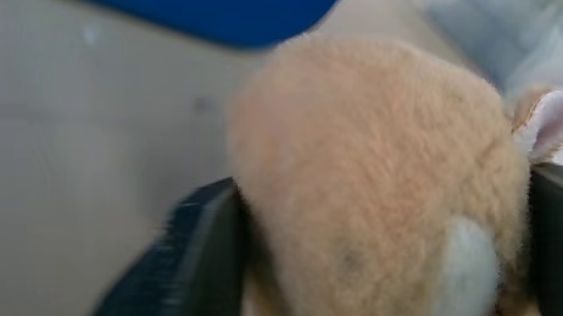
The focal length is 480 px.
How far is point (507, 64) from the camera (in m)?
0.472
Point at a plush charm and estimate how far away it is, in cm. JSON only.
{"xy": [375, 219], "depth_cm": 7.4}
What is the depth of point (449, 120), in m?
0.081
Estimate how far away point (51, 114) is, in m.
0.153
